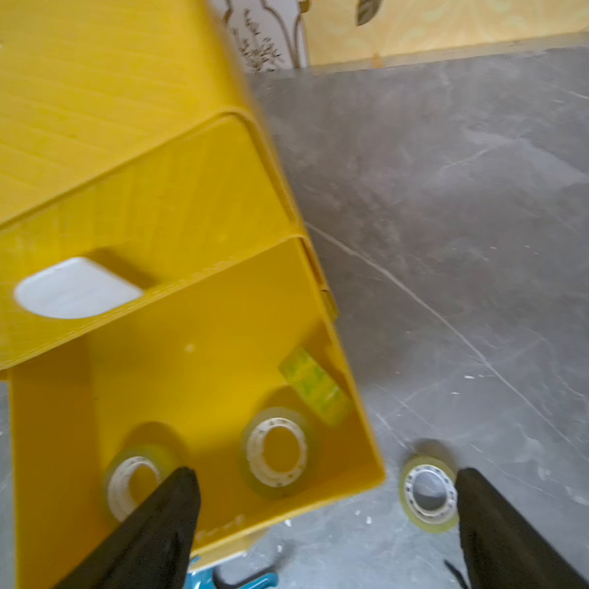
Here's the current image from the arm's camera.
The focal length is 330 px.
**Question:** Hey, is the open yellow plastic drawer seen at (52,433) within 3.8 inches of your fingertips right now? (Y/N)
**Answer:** N

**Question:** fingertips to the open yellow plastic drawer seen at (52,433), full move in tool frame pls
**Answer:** 6.4 inches left, 2.7 inches down, 3.1 inches forward

